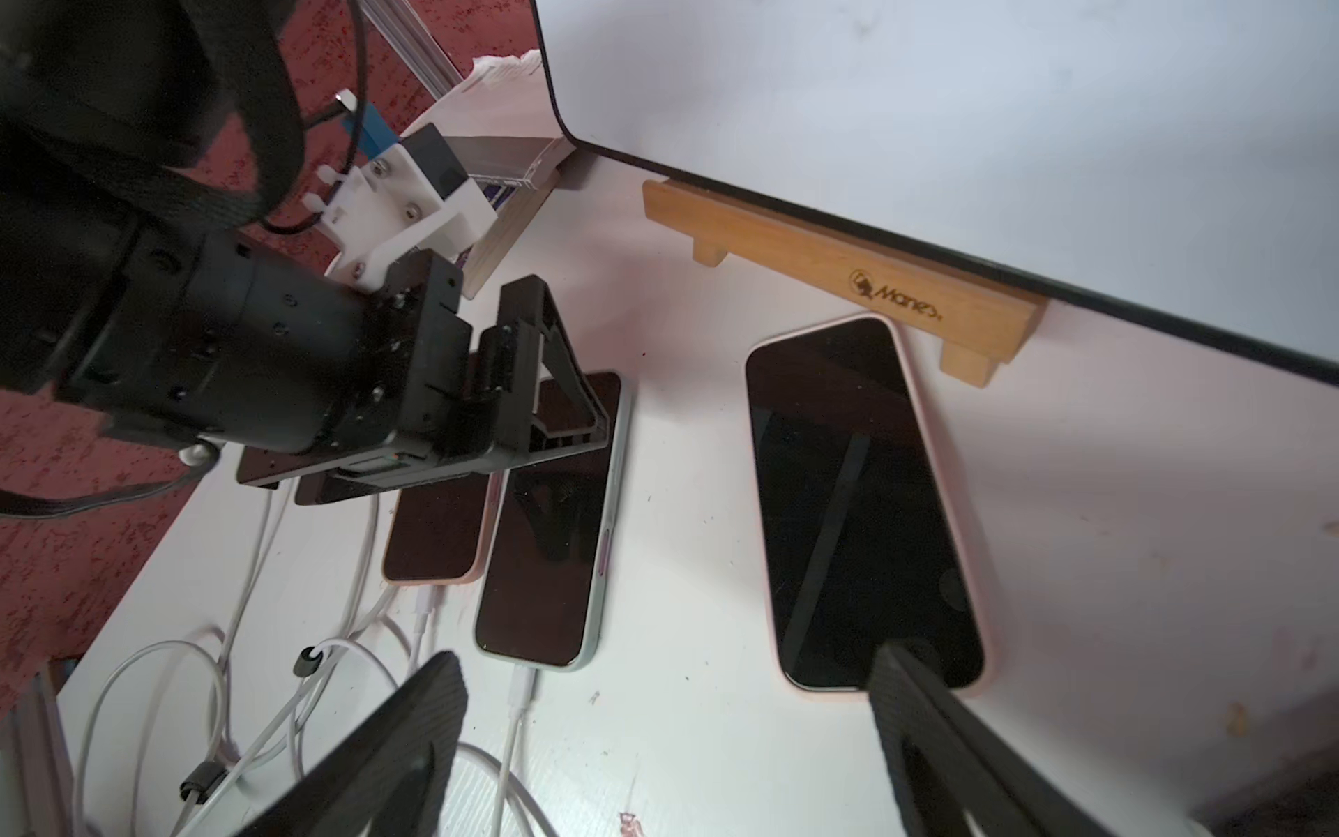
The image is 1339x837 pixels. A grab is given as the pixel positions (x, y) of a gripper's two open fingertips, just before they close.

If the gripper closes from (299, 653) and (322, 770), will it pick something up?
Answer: Yes

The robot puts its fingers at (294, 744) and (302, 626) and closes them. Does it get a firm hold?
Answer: No

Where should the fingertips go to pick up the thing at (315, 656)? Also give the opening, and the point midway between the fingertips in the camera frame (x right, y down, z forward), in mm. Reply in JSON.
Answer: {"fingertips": [[324, 628], [329, 742]], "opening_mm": 65, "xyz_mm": [-200, 150, 280]}

